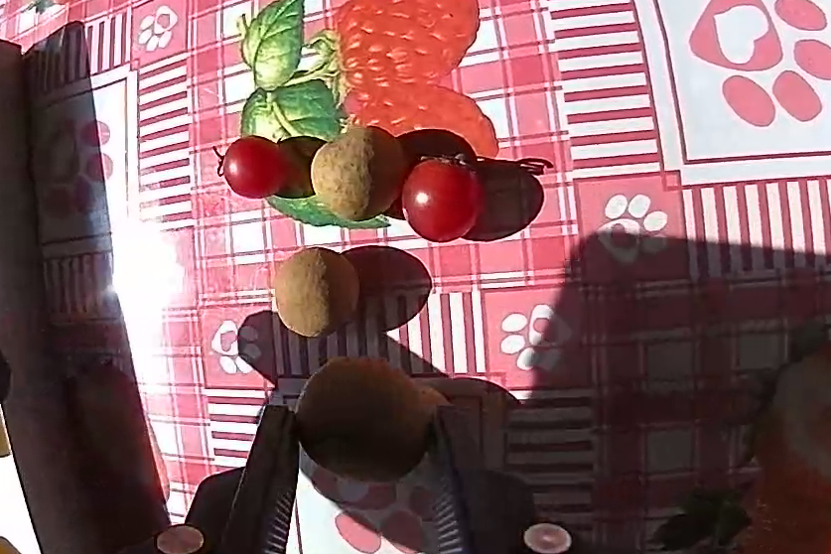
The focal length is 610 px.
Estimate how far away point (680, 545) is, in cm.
14.6
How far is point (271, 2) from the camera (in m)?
0.194
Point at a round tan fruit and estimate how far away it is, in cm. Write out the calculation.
Pixel: (316, 281)
Edge pixels: (316, 247), (316, 336)
Apparent size = 336 − 247 = 89 px
Physical size ≈ 2.5 cm
Depth = focal length × physical size / apparent size = 610 × 2.5 / 89 = 17.1 cm
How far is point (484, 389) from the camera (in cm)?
16.9
